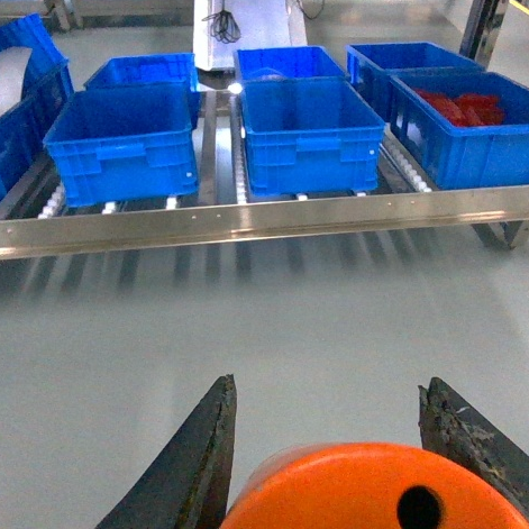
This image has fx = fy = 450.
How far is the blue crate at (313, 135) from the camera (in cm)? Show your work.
Actual size ≈ 31.4 cm
Edges: (246, 139), (382, 132)
Apparent size = √((382 − 246)² + (139 − 132)²) = 136 px
Depth = focal length × actual size ÷ apparent size = 450 × 31.4 ÷ 136 = 103.9 cm
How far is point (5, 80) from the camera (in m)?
1.229
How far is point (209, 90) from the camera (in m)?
1.785
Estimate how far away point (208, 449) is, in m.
0.074
